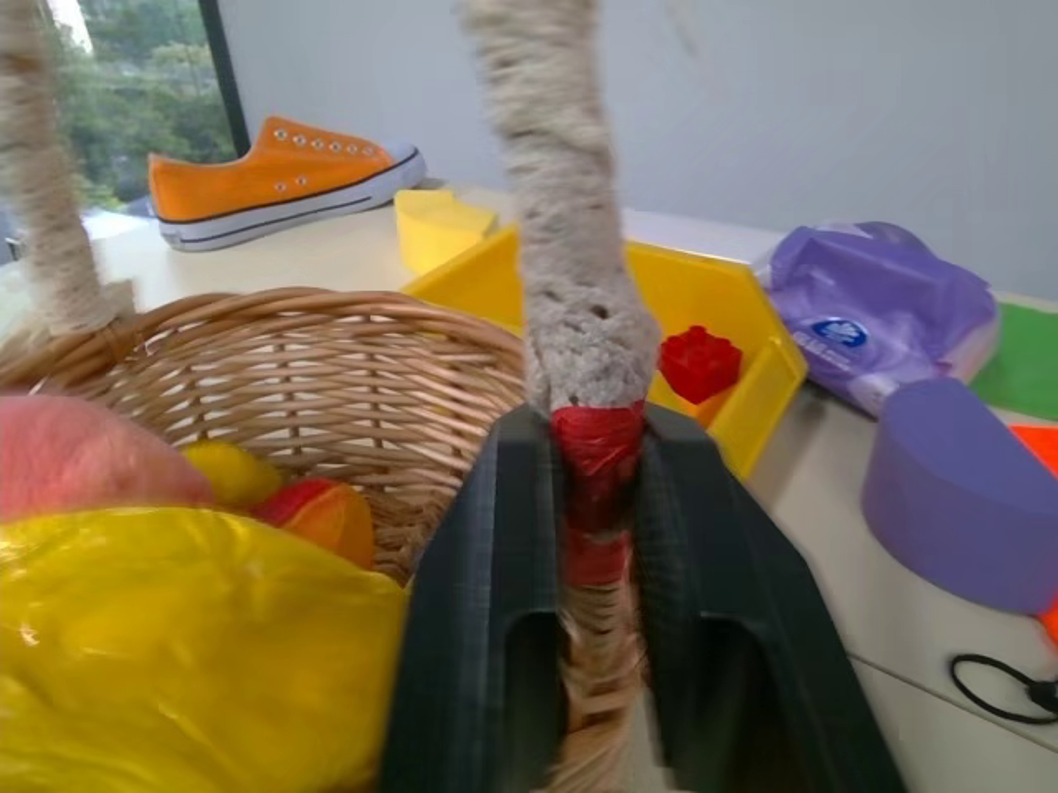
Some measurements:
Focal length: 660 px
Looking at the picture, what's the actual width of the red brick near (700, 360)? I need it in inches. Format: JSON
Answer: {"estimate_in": 1.6}
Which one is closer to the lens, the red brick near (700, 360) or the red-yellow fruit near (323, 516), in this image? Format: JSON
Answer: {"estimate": "red-yellow fruit"}
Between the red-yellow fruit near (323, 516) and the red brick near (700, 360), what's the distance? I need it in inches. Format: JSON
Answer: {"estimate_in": 7.9}
